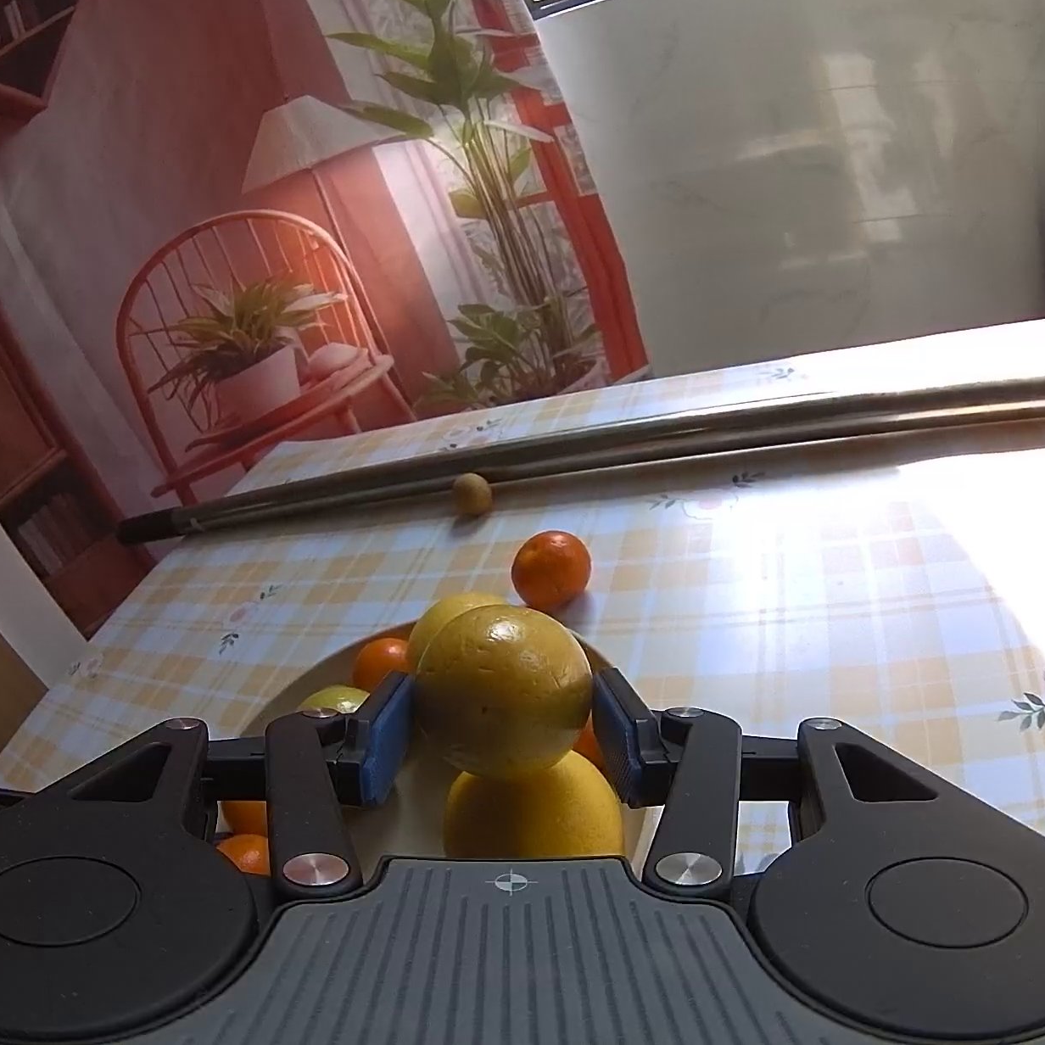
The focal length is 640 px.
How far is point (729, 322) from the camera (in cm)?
132.9
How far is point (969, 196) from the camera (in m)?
0.94
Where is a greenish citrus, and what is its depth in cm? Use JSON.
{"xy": [504, 690], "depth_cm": 13.0}
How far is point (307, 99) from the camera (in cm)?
79.5
